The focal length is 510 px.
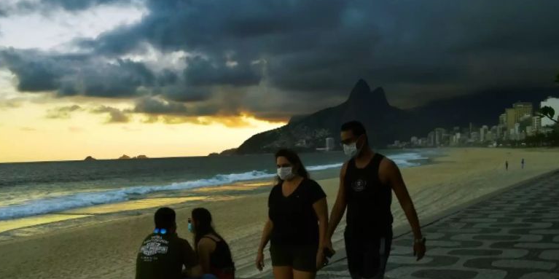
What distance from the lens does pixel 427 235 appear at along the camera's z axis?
350 inches

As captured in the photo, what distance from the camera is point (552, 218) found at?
10506 millimetres

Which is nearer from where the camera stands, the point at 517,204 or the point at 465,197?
the point at 517,204

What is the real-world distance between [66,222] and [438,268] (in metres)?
17.3

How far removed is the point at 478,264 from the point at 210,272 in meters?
3.81

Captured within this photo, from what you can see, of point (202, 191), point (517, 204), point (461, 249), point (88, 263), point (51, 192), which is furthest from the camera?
point (51, 192)

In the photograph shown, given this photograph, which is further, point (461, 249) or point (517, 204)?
point (517, 204)

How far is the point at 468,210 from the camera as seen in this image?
1258cm

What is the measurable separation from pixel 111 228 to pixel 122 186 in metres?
32.4

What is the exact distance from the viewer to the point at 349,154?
147 inches

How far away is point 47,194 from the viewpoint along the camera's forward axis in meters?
43.5

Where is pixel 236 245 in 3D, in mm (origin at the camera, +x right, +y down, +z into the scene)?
(-1026, 2516, 12258)

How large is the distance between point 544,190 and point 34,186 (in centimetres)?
5252

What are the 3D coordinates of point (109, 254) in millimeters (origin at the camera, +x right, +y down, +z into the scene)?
(-4078, 2765, 12312)

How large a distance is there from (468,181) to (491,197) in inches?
677

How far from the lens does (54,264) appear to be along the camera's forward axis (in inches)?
461

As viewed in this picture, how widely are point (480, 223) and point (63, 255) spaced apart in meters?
9.65

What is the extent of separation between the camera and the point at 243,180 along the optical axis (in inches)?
1897

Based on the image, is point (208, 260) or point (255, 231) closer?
point (208, 260)

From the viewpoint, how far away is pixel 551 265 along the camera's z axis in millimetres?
6276

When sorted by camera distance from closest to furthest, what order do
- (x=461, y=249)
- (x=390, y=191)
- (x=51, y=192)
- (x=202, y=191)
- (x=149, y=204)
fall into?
(x=390, y=191) < (x=461, y=249) < (x=149, y=204) < (x=202, y=191) < (x=51, y=192)

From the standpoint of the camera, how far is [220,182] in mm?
45925

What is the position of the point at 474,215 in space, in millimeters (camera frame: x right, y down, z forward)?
(4282, 1679, 11377)
